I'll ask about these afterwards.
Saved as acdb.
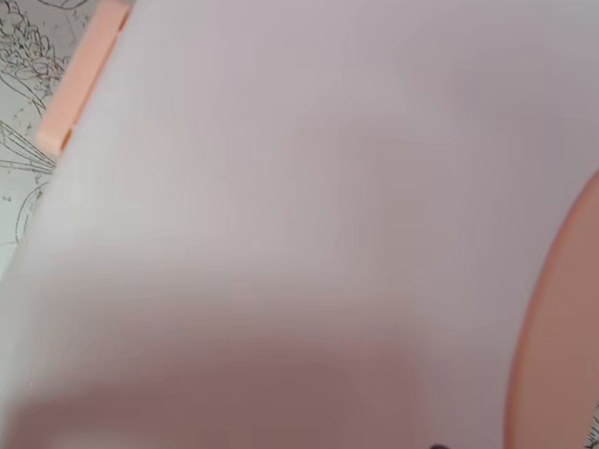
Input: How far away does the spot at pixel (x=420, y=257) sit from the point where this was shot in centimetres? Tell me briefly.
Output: Close to 13.0 cm.
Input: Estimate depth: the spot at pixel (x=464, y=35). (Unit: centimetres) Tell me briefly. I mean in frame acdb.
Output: 13.7 cm.
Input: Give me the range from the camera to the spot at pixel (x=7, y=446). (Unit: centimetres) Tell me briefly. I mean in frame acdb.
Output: Somewhere near 9.6 cm.
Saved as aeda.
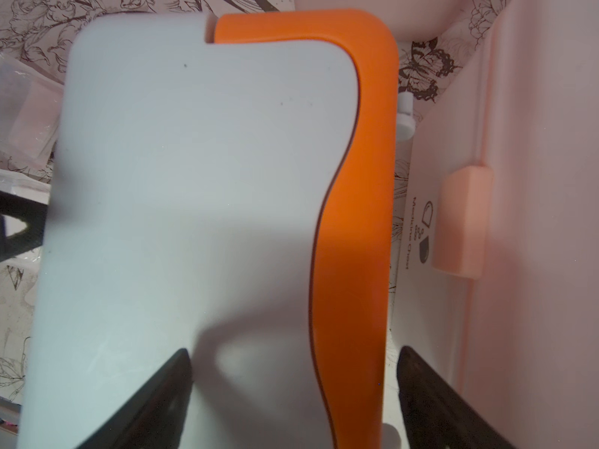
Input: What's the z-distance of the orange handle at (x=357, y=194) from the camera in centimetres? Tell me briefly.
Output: The orange handle at (x=357, y=194) sits about 9.2 cm away.
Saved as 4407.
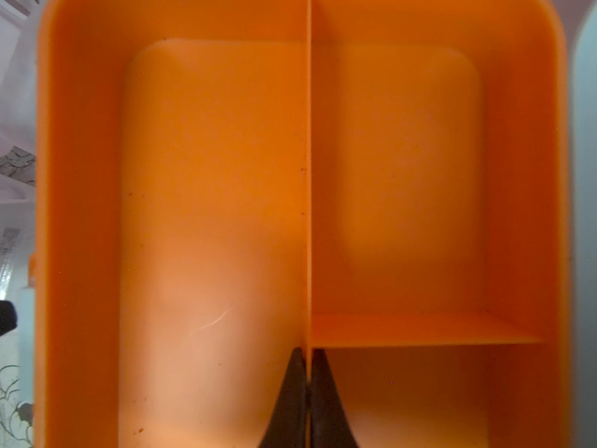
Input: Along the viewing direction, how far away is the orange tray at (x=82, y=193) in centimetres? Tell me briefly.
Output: About 8.4 cm.
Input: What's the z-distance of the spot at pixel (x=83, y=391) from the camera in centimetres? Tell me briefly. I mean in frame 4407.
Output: The spot at pixel (x=83, y=391) sits about 8.8 cm away.
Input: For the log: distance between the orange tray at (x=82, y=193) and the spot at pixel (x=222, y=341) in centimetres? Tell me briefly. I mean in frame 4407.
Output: Somewhere around 7.0 cm.
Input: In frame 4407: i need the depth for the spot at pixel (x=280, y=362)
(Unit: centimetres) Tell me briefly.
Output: It's roughly 10.5 cm from the lens.
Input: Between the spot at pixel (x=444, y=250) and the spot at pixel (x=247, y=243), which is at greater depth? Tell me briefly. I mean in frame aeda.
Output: The spot at pixel (x=444, y=250) is more distant.
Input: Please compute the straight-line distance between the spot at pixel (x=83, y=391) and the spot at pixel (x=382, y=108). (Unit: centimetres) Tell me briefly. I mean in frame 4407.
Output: Around 14.2 cm, point to point.
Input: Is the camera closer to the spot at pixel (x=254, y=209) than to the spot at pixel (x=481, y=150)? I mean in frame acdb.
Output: Yes.
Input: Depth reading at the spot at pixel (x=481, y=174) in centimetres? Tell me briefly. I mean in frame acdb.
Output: Maybe 13.7 cm.
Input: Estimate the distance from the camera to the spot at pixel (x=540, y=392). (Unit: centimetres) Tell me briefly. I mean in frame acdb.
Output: It's 13.7 cm away.
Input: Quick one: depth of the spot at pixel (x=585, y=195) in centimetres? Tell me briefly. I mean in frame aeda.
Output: About 8.9 cm.
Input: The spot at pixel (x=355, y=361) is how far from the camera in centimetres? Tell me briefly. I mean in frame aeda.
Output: Looks like 9.0 cm.
